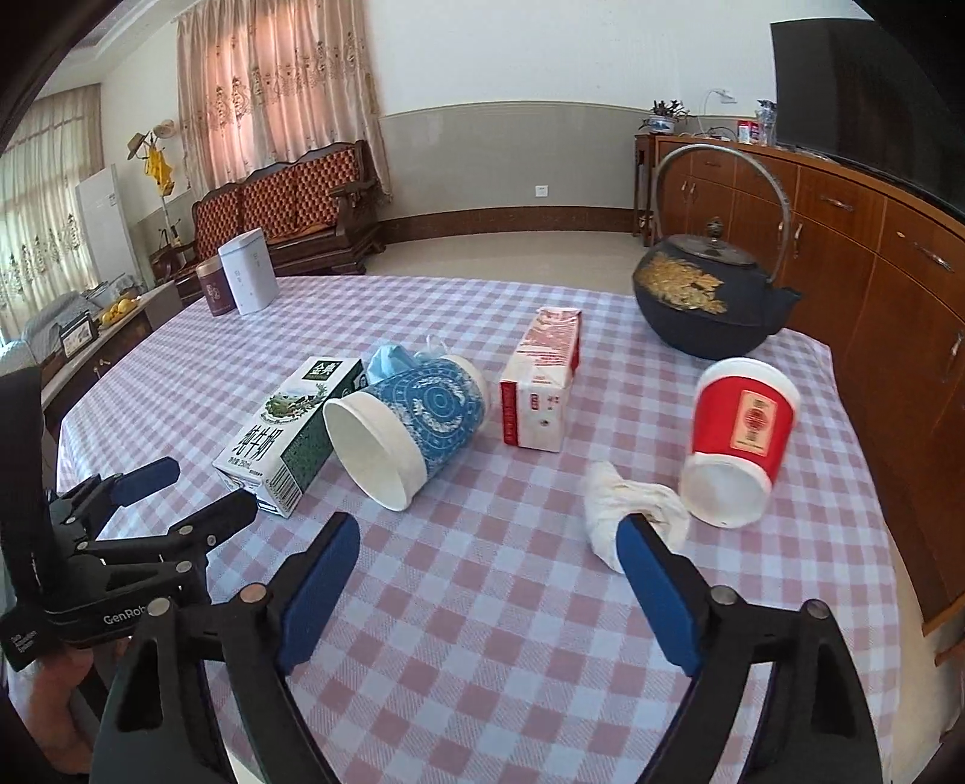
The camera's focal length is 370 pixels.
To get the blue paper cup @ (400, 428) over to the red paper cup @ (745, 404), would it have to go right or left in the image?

Right.

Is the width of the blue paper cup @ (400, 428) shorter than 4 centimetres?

No.

